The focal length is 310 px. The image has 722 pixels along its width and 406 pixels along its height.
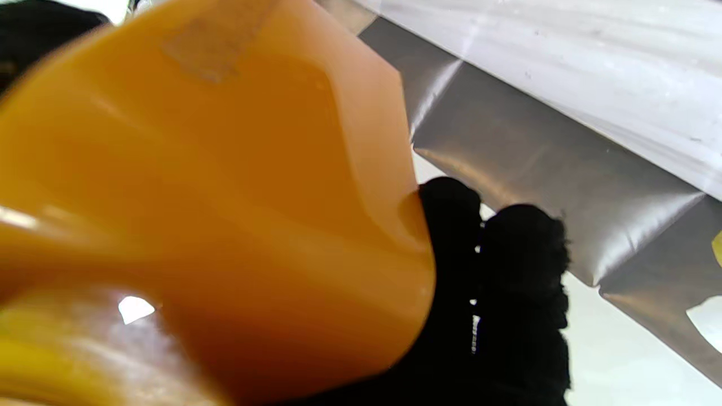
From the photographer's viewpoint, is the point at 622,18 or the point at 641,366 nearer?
the point at 622,18

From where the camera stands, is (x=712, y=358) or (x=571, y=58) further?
(x=712, y=358)

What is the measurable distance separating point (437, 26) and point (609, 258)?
1.400ft

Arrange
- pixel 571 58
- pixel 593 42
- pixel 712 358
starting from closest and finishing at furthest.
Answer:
pixel 593 42 → pixel 571 58 → pixel 712 358

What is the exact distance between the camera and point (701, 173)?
1.090ft

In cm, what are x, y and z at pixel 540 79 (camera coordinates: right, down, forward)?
(22.3, -15.7, 37.3)

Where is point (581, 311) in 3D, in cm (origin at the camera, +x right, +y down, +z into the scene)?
(35.6, 16.4, 48.5)

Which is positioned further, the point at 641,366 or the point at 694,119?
the point at 641,366

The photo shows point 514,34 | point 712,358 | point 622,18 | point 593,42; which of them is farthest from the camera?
point 712,358

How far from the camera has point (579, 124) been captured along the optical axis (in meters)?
0.47

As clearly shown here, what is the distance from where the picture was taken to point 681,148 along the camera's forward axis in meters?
0.30

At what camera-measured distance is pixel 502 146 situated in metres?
0.52

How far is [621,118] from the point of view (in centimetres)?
32.2

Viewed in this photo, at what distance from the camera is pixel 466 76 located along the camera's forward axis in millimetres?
544

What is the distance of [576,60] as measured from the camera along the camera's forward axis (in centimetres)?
25.5

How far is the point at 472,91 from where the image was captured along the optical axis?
0.54 m

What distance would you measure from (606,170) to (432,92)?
304 mm

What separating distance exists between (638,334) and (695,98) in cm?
42.0

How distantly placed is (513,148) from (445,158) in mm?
113

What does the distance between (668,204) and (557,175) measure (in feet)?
0.47

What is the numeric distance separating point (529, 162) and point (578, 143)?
7.0 centimetres

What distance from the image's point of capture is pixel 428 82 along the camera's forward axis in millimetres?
577

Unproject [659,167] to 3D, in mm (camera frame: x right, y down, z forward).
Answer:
(424, -57, 425)
